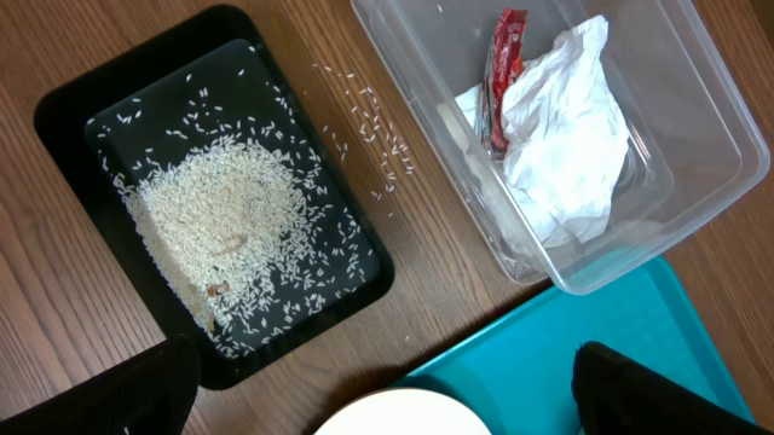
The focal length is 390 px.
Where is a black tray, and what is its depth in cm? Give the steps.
Location: (211, 47)
Endpoints: (129, 52), (302, 342)
Size in pixels = √((302 − 129)² + (342 − 52)²) = 338 px
True size ≈ 27.6 cm
Depth = focal length × true size ÷ size in pixels = 390 × 27.6 ÷ 338 = 31.8 cm
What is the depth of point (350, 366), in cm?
36.0
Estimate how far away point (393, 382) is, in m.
0.36
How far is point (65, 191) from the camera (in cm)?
33.6
